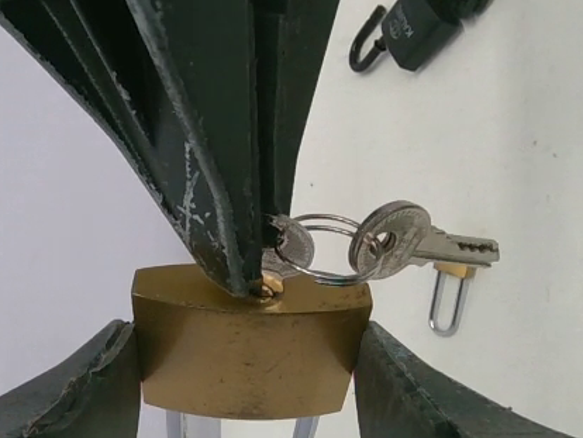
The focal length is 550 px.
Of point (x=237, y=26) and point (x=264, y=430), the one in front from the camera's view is point (x=237, y=26).
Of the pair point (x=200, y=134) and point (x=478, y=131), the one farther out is point (x=478, y=131).
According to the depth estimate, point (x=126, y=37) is 94 millimetres from the camera.
